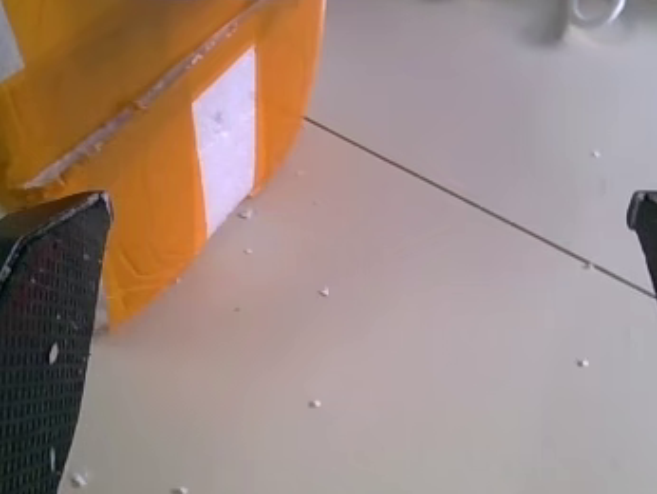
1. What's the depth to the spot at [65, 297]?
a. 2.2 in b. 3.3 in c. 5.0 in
b.
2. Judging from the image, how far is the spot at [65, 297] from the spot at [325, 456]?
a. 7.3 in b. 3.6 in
a.
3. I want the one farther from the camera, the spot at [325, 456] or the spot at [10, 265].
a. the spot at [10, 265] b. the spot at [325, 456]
b.
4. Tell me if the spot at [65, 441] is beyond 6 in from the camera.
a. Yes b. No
b.
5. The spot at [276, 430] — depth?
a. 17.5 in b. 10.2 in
b.
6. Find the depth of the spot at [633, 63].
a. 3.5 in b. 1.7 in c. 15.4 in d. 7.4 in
c.
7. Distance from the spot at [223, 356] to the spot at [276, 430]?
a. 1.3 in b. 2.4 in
a.
